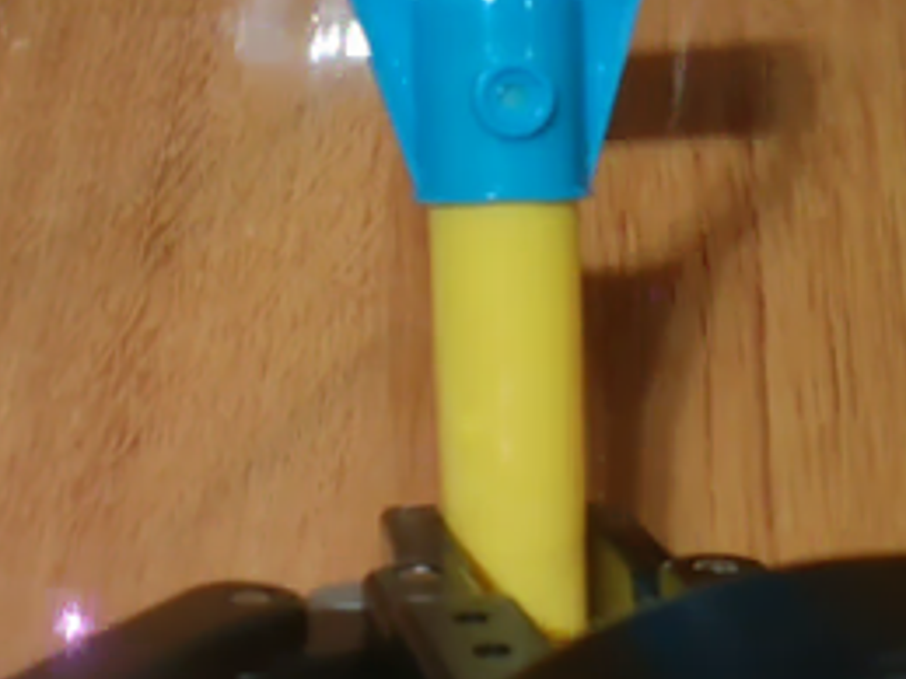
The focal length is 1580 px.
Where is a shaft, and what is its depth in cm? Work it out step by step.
Pixel: (505, 369)
Endpoints: (439, 425), (586, 419)
Apparent size = √((586 - 439)² + (425 - 419)²) = 147 px
True size ≈ 1.6 cm
Depth = focal length × true size / apparent size = 1580 × 1.6 / 147 = 17.2 cm
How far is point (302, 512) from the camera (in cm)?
34.5
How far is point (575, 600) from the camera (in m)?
0.169
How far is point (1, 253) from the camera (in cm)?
37.9
